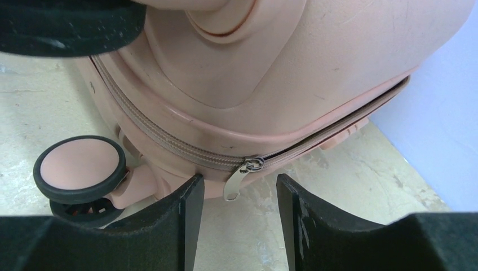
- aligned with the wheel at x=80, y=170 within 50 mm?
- no
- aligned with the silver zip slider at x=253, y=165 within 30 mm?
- yes
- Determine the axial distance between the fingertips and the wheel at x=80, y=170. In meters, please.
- Estimated 0.014 m.
